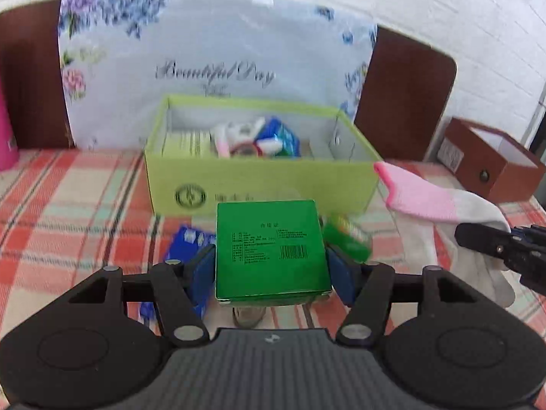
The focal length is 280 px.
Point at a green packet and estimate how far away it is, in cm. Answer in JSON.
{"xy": [270, 247], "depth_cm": 13.9}
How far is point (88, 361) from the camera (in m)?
0.043
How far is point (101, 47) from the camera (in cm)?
31.6
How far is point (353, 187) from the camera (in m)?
0.342
